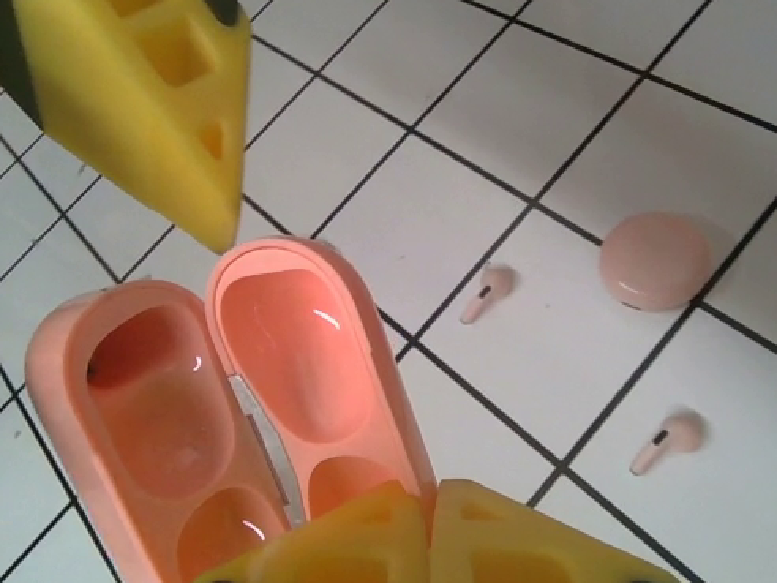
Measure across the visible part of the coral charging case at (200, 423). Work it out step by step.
Physical size ≈ 4.3 cm
Edge pixels: (71, 477), (388, 346)
Size in pixels = √((388 - 71)² + (477 - 346)²) = 343 px
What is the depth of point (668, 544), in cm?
25.6
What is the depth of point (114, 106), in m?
0.10
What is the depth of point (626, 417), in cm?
28.2
